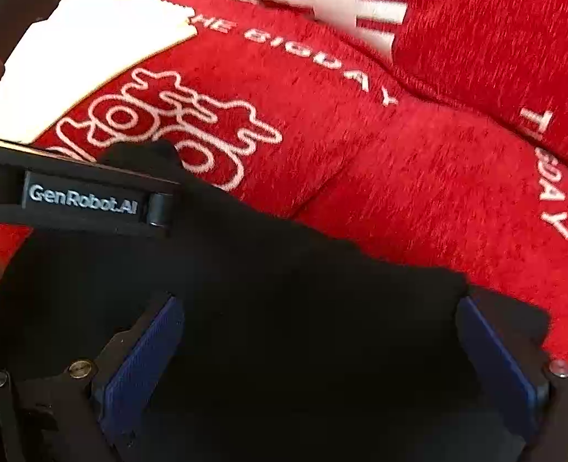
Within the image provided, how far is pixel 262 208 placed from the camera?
0.800 feet

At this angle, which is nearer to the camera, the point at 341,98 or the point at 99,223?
the point at 99,223

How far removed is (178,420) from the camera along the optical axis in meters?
0.114

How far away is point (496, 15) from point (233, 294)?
33.2 cm

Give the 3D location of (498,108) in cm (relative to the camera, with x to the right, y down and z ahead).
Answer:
(22.7, -12.8, 29.3)

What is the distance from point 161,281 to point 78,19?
40.5 cm

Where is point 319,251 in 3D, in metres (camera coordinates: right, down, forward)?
(0.014, 0.008, 0.139)

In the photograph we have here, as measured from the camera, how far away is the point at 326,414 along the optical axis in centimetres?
11.2

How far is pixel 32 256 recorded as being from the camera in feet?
0.510

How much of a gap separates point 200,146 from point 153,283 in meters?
0.143

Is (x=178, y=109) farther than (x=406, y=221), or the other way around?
(x=178, y=109)

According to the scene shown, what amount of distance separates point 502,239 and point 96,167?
0.830 feet

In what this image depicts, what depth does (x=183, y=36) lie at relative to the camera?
32.7 centimetres

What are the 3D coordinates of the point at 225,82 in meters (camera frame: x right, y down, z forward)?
(-0.057, -0.137, 0.296)

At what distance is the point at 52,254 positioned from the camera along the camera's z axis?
0.154 meters

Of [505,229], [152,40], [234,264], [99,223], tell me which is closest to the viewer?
[99,223]

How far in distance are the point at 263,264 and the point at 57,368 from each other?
0.118m

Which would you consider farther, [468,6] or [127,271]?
[468,6]

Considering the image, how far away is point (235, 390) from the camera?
119 millimetres

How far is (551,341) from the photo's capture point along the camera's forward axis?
0.543 feet

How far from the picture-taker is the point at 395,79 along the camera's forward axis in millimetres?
371

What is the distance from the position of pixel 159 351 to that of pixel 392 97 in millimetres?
363

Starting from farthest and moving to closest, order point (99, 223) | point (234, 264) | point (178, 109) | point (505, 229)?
point (178, 109) → point (505, 229) → point (234, 264) → point (99, 223)
